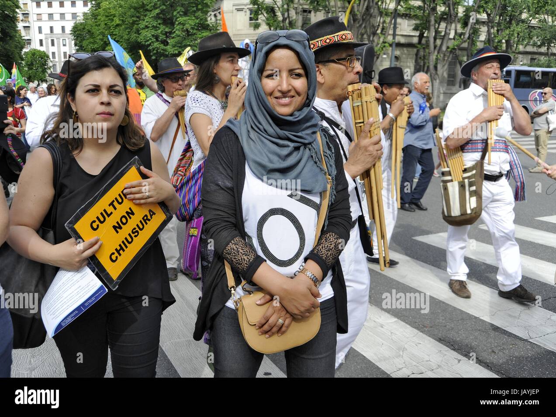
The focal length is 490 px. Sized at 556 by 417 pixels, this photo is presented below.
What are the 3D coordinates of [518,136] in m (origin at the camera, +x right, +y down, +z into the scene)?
(11.75, -3.54, 24.18)

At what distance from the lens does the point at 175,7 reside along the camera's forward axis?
1878 inches

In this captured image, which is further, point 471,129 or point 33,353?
point 471,129

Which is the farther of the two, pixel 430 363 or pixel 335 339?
pixel 430 363

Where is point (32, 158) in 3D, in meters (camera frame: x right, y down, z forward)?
(-1.07, -0.22, 2.17)

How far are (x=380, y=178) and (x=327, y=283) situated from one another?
128 centimetres

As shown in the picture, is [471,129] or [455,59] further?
[455,59]

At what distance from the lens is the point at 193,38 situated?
47.2m

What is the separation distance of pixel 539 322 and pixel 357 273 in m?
2.42

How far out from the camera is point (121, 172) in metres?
2.21

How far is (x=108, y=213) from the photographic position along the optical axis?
2182 mm

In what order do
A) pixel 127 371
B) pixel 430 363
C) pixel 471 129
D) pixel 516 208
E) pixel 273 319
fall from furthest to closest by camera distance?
1. pixel 516 208
2. pixel 471 129
3. pixel 430 363
4. pixel 127 371
5. pixel 273 319

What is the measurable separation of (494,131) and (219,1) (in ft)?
180

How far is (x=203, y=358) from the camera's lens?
12.5ft

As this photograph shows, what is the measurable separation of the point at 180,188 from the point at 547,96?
12.1 m

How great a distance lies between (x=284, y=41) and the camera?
207 centimetres

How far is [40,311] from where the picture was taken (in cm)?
213

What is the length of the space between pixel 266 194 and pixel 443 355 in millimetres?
2530

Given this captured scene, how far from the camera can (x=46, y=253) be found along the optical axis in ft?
6.79

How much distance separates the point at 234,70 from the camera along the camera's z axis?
3833 millimetres

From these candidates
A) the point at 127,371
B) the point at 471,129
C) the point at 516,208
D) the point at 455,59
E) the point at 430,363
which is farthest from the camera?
the point at 455,59

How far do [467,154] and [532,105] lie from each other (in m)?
26.1

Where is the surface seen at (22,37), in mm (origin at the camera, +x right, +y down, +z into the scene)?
(-26878, -17979, 51911)
